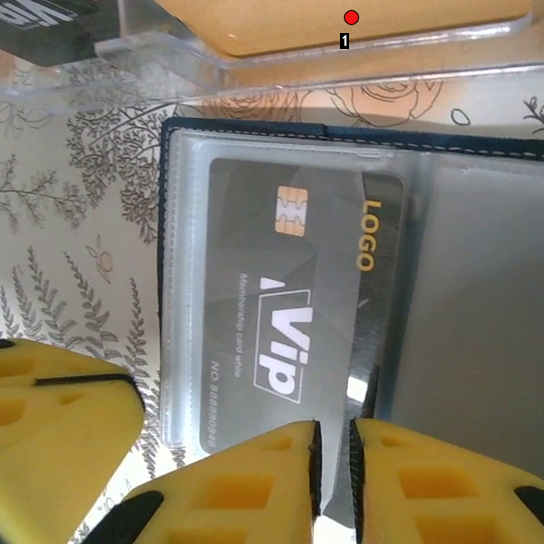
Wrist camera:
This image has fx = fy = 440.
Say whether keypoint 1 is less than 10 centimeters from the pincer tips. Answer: Yes
